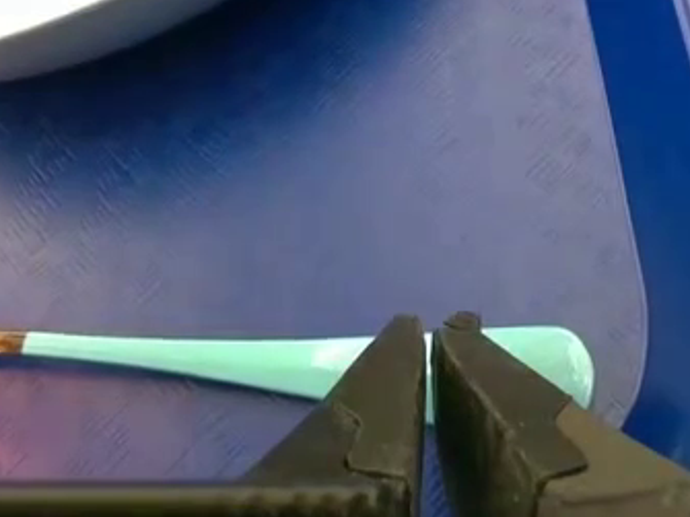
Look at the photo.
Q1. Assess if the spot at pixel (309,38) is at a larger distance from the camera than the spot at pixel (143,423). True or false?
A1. True.

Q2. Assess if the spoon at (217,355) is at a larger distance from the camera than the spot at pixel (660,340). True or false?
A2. True.

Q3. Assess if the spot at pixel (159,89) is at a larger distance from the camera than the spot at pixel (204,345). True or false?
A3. True.

